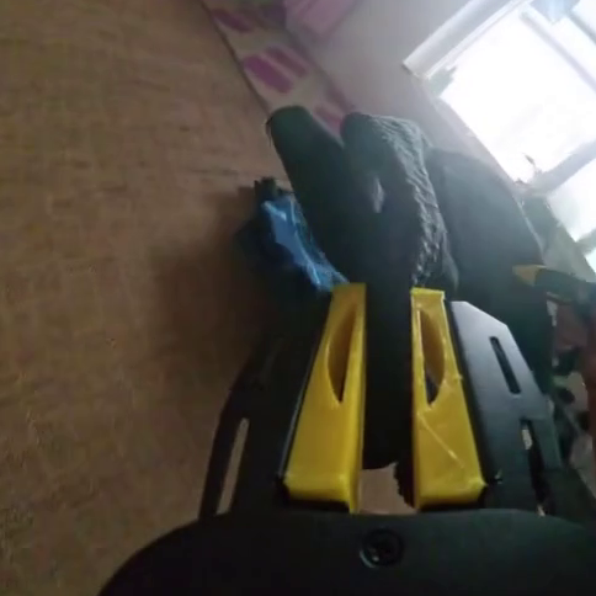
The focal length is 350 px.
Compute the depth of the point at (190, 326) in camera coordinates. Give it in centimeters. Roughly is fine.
about 39 cm
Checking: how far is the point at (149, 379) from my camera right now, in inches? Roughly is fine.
about 13 in
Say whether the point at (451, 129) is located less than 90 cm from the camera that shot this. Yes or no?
no
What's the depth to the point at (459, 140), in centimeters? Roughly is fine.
about 135 cm
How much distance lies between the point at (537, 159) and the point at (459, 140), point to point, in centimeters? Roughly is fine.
about 41 cm
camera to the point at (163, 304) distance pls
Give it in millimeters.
about 388 mm
